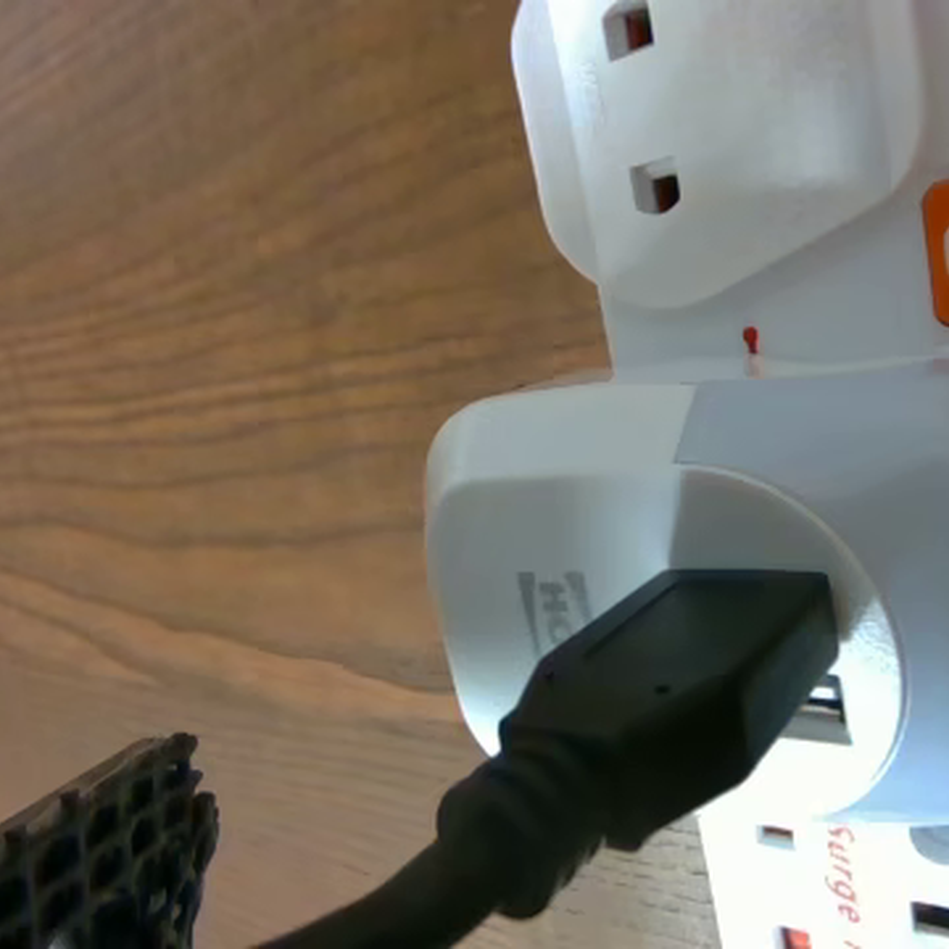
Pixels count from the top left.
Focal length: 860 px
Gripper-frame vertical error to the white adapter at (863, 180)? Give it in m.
up by 0.062
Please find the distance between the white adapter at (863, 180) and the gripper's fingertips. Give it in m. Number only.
0.072
